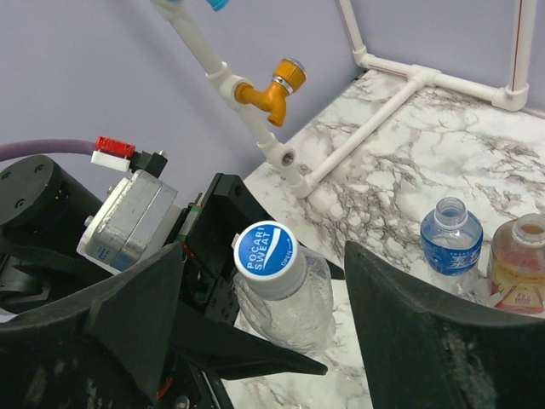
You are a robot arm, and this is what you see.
Suppose a cable pulls the blue-labelled bottle @ (x=451, y=230) and the white cap @ (x=269, y=260) toward the lens at the same speed. Does the blue-labelled bottle @ (x=451, y=230) arrive first?
No.
To focus on the blue-labelled bottle @ (x=451, y=230) instead of the white cap @ (x=269, y=260), should a photographer set the lens nearer or farther?
Farther.
Which way would a fan aimed from the blue-labelled bottle @ (x=451, y=230) at the white cap @ (x=269, y=260) push the air, right or left as seen by the camera?
Left.
Scanning the picture left to right like English text, which would you reach first, the blue-labelled bottle @ (x=451, y=230) or the white cap @ (x=269, y=260)?
The white cap.
